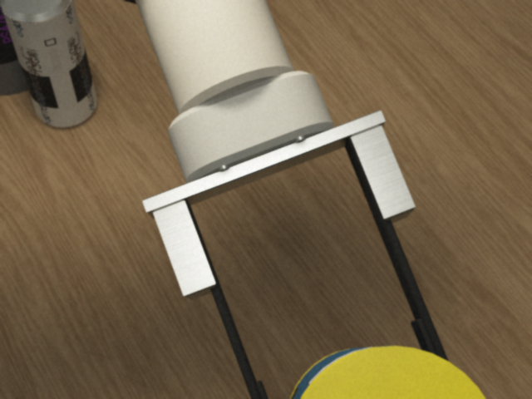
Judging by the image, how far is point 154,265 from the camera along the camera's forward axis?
0.72m

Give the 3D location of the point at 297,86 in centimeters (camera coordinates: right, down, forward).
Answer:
(1.3, -4.7, 39.3)

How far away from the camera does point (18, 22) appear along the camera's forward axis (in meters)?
0.69

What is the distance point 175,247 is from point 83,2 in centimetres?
54.5

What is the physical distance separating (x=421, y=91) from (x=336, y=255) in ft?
0.60

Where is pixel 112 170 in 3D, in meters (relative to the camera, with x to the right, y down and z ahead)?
(-0.126, -0.024, 0.773)

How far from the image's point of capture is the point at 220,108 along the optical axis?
1.280 feet

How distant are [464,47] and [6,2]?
0.40 meters

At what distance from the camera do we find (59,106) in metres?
0.77

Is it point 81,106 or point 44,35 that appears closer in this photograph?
point 44,35

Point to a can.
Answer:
(52, 59)

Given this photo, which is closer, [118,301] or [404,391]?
[404,391]

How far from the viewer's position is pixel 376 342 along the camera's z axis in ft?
2.27

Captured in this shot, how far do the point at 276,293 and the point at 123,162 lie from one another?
6.88 inches

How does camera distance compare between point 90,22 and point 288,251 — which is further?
point 90,22

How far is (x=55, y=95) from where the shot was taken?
756 millimetres

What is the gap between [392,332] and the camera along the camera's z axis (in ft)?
2.28

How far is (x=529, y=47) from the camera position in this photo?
84.7 centimetres
